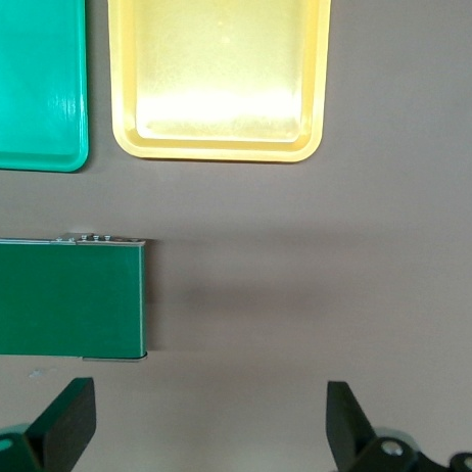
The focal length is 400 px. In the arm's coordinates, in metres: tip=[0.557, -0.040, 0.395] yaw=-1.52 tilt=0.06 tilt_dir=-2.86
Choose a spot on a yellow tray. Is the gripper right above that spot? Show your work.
Yellow tray: pixel (219, 79)
Where the gripper would land: (225, 239)
Gap right in the image ≈ -0.005 m
Gap up in the image ≈ 0.212 m
Image right, in the arm's axes = (cos(yaw), sin(yaw)) = (cos(-1.52), sin(-1.52)) = (0.051, -0.999)
Image up, in the arm's axes = (-sin(yaw), cos(yaw)) = (0.999, 0.051)
Move = gap right * image right + gap up * image up = -0.005 * (0.051, -0.999) + 0.212 * (0.999, 0.051) = (0.212, 0.016) m
New position = tip + move = (0.557, -0.040) + (0.212, 0.016) = (0.769, -0.024) m
Length of the move = sqrt(0.212^2 + 0.016^2) = 0.213 m
Lined up (within 0.02 m)? 0.213 >= 0.02, so no
